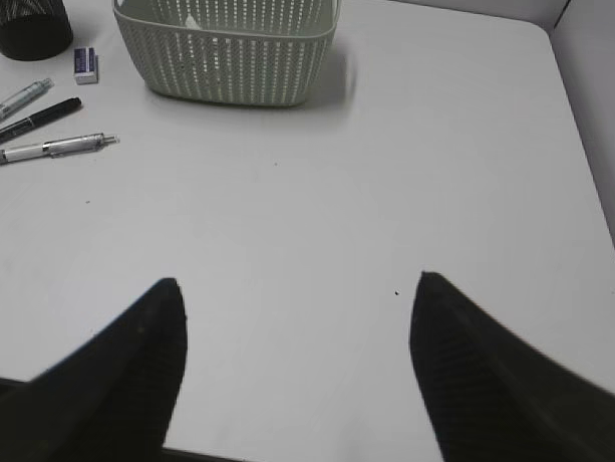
closest to lens, point (515, 104) or the pens at (46, 149): The pens at (46, 149)
straight-line distance the basket at (230, 45) to the eraser at (85, 63): 17.0 cm
distance from point (450, 258) to point (479, 369): 33.5 cm
camera depth of the eraser at (85, 63): 49.4 cm
